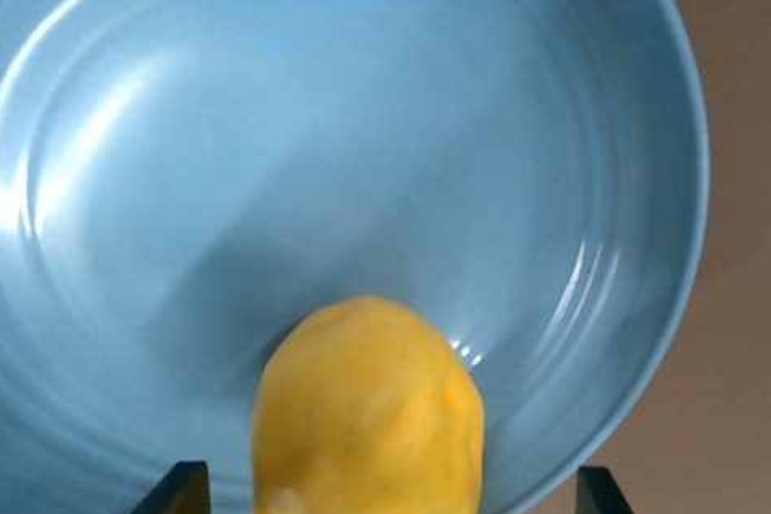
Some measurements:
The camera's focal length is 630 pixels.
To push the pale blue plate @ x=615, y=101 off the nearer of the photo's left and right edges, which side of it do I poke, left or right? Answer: Left
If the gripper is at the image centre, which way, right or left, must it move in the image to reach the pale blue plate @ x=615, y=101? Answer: Right
